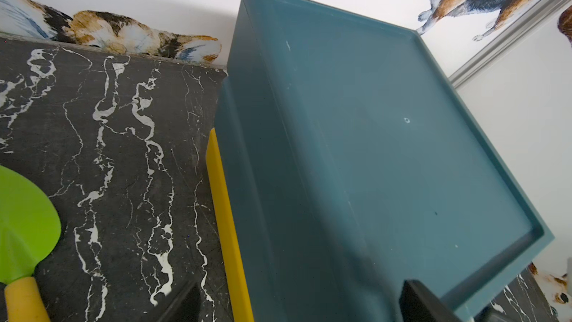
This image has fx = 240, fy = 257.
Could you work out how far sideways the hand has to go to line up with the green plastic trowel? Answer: 25cm to the left
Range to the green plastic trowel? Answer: 22cm
